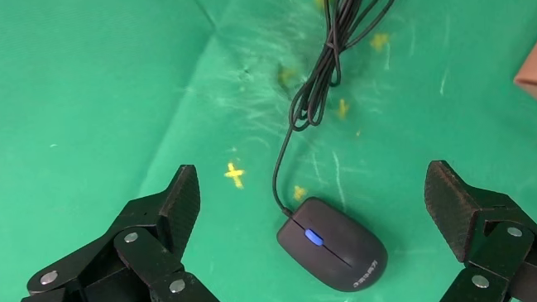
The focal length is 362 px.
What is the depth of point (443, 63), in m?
0.30
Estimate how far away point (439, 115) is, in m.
0.31
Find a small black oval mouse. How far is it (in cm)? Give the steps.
Location: (333, 247)
Edges: (312, 273), (352, 219)
Apparent size = sqrt((352 - 312)^2 + (273 - 219)^2) = 67 px
Actual size ≈ 6.0 cm
Distance from the camera = focal length * actual size / apparent size = 362 * 6.0 / 67 = 32.4 cm
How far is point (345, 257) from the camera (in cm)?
30.9
